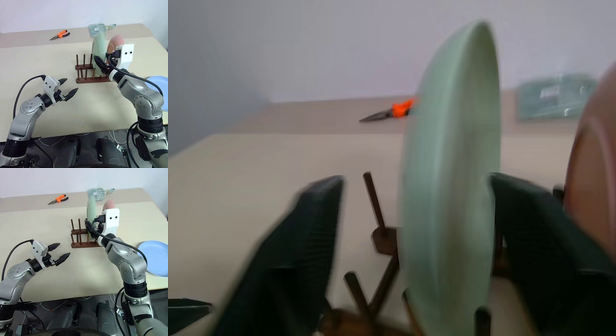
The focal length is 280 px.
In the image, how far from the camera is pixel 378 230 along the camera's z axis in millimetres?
249

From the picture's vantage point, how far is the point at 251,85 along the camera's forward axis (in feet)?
2.773

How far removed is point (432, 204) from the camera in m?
0.086

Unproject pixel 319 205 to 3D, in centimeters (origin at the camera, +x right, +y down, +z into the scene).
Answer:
(-1.8, 1.0, 7.4)

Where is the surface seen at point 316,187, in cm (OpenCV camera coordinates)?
(-2.2, 0.6, 8.4)

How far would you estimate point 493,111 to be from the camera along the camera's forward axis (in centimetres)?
21.1

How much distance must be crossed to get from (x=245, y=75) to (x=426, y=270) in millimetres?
921

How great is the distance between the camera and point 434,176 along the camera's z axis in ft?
0.291

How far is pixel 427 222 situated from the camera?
0.281 ft

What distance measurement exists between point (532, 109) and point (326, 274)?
0.469 meters

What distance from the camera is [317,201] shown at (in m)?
0.076

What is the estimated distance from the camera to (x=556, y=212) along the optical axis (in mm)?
69

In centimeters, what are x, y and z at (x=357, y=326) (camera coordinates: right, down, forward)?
(-2.2, 11.3, 19.5)

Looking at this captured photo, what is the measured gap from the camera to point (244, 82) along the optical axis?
846 millimetres
